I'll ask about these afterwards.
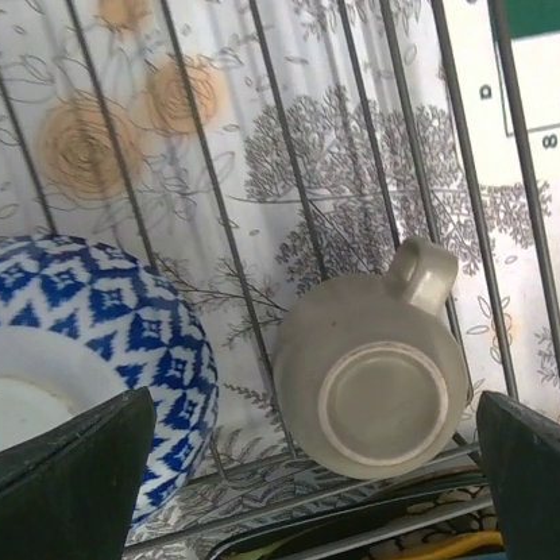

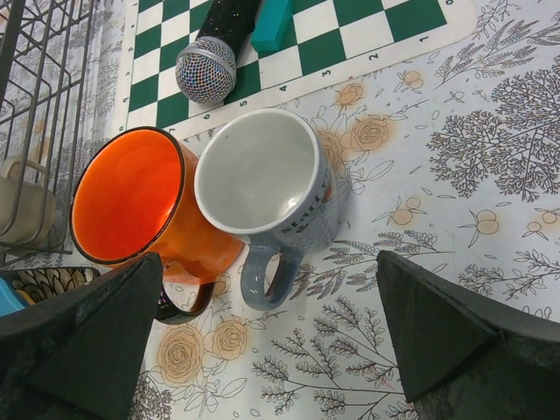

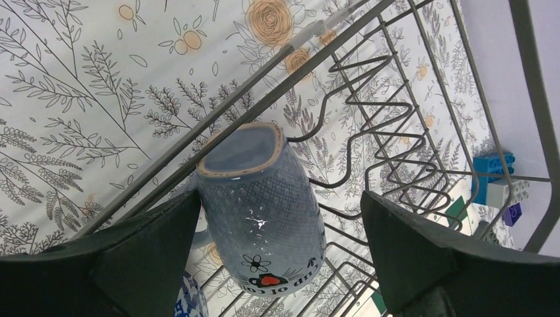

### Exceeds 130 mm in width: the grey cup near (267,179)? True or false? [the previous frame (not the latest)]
False

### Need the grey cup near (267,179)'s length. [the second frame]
close to 86 mm

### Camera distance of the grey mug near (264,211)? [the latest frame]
Around 133 mm.

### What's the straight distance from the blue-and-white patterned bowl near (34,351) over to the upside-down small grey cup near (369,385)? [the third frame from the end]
It comes to 97 mm.

